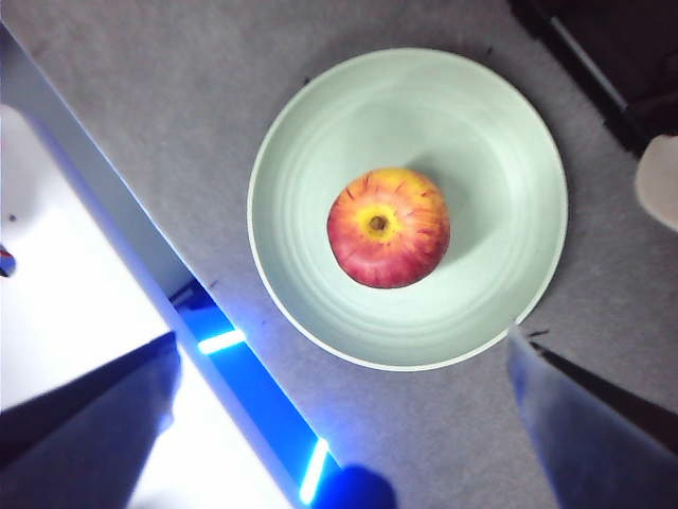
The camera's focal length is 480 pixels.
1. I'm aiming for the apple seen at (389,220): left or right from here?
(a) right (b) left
(a) right
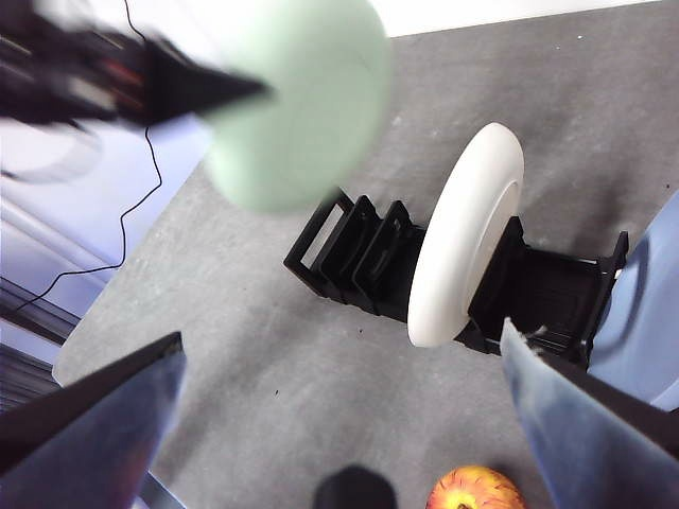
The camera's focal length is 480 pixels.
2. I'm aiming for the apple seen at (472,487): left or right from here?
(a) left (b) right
(b) right
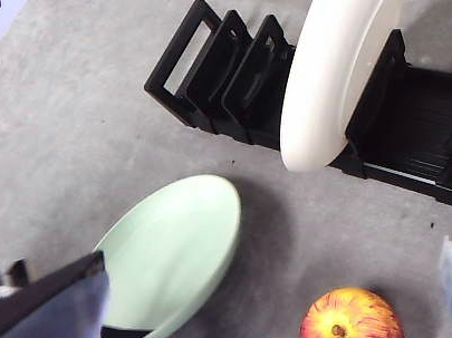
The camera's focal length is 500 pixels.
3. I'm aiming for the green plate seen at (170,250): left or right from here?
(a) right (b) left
(b) left
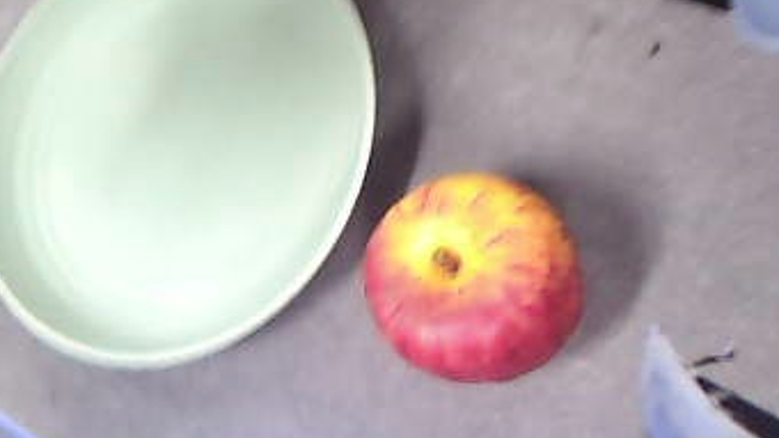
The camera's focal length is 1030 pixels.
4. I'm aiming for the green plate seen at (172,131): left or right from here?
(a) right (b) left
(b) left
